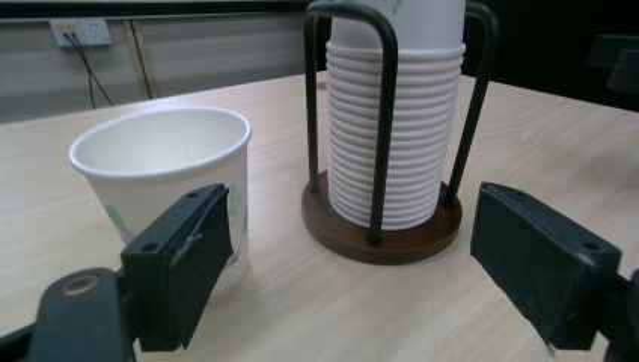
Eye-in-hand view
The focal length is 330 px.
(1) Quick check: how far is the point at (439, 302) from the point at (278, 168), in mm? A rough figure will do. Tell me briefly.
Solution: About 170 mm.
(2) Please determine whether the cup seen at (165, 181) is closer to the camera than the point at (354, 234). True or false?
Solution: True
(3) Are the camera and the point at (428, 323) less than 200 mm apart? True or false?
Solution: True
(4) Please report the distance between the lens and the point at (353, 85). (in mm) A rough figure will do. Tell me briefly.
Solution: 161 mm from the camera.
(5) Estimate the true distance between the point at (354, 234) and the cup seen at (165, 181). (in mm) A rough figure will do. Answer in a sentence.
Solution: That's roughly 112 mm.
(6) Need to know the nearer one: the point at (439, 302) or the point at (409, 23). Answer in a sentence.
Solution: I'd say the point at (409, 23).
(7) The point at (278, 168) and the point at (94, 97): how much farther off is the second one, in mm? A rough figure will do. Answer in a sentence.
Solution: I'd say 1008 mm.
